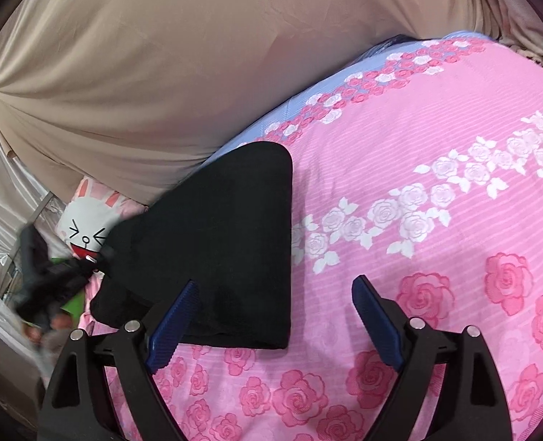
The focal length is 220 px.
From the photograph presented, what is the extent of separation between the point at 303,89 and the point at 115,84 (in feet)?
1.436

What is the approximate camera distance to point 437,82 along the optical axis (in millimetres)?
189

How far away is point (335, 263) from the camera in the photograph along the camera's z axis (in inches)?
6.24

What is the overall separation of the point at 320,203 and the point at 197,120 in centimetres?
41.0

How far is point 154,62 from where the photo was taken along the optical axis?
31.7 cm

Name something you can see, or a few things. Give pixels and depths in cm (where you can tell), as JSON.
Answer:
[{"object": "bunny pillow", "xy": [86, 221], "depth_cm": 64.7}, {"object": "big tan cover", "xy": [132, 73], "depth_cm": 32.6}, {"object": "pink bedspread", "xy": [420, 134], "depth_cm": 16.9}, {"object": "black pants", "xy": [221, 242]}]

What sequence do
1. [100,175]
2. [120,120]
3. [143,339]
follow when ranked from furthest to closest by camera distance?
[100,175]
[120,120]
[143,339]

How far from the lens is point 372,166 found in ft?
0.620

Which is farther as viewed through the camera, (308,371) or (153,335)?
(308,371)

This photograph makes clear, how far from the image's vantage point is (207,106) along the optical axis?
1.427ft

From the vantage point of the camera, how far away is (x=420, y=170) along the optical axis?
5.91 inches

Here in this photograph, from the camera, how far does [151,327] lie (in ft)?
0.233

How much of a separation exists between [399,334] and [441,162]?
0.494 ft

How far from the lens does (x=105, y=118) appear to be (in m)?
0.418

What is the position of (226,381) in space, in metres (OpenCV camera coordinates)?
(-0.038, 0.135, 0.148)

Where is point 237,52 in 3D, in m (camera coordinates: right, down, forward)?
(-0.066, -0.316, 0.329)

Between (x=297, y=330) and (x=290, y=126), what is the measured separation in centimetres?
32.8

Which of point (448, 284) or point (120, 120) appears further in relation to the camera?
point (120, 120)
